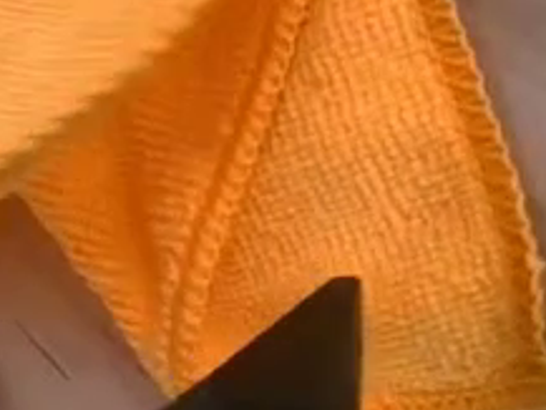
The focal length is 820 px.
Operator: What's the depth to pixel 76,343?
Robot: Approx. 156 mm
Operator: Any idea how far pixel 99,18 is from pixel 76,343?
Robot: Approx. 62 mm
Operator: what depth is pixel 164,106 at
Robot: Approx. 128 mm
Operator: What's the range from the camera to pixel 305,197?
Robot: Approx. 120 mm
